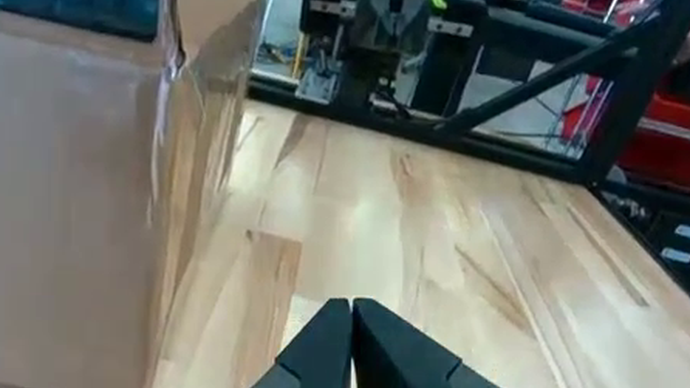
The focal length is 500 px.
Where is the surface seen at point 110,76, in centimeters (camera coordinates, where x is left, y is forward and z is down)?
(7.4, 15.5, -3.7)

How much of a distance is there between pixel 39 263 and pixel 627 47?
0.73 m

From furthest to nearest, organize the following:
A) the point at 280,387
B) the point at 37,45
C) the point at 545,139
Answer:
1. the point at 545,139
2. the point at 37,45
3. the point at 280,387

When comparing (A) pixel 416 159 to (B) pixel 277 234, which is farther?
(A) pixel 416 159

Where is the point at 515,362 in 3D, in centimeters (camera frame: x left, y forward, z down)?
(-10.3, 30.5, 10.3)

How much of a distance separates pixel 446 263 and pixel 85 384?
261 millimetres

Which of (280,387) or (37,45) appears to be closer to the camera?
(280,387)

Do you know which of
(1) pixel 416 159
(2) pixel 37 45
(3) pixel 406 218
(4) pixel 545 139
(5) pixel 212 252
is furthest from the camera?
(4) pixel 545 139

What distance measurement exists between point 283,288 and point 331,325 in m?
0.22

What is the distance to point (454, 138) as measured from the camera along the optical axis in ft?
2.04

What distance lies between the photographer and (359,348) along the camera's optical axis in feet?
0.29

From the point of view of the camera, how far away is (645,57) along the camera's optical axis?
681 mm

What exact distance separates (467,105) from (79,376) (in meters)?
0.60

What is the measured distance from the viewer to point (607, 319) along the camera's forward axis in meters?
0.38

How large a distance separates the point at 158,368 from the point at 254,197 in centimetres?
18.3

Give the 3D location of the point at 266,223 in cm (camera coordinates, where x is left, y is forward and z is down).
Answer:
(5.8, 36.2, 2.2)

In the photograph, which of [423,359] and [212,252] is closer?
[423,359]

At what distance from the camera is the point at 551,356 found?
31.9 cm

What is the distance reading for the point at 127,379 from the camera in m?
0.20

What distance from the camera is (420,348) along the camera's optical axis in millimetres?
79

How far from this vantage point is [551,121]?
73.9 centimetres

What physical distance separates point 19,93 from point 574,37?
0.69 m

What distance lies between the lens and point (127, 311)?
19.6cm
